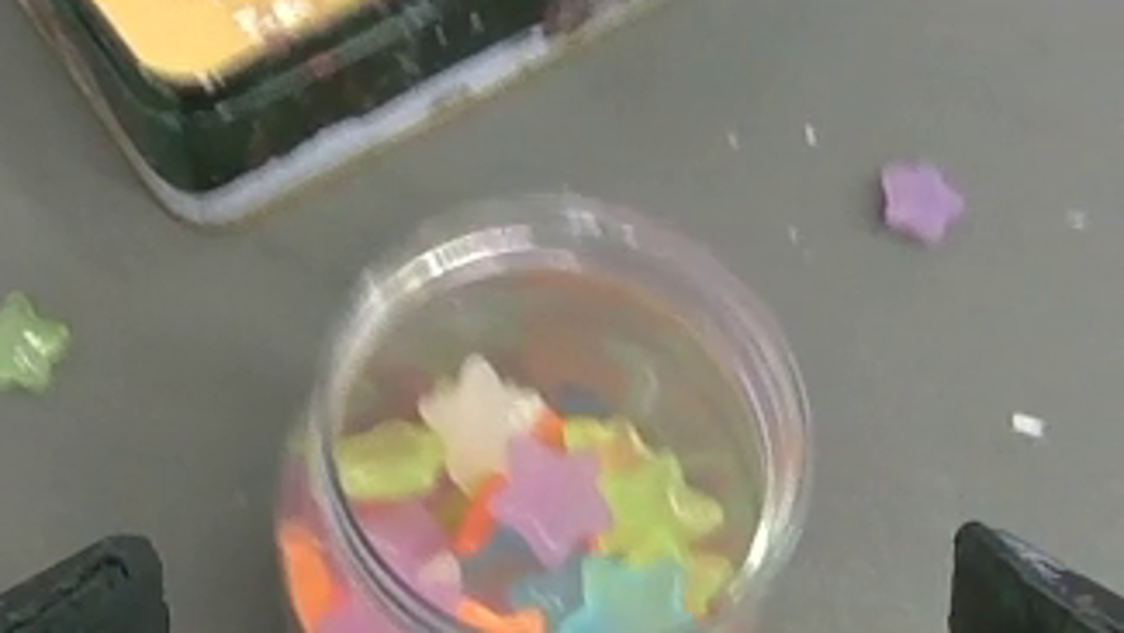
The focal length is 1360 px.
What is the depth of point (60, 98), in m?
0.319
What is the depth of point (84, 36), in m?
0.278
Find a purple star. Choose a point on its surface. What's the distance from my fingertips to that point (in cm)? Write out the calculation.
Where the fingertips would meet: pixel (551, 567), depth: about 14.9 cm
Purple star: pixel (551, 503), depth: about 21.9 cm
Forward = object depth - fingertip depth = 21.9 - 14.9 = 7.0 cm
Right of the fingertips: about 0.0 cm
Down from the fingertips: about -0.1 cm
Total distance = sqrt(forward^2 + right^2 + down^2) = sqrt(7.0^2 + 0.0^2 + (-0.1)^2) = 7.0 cm
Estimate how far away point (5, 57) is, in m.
0.322
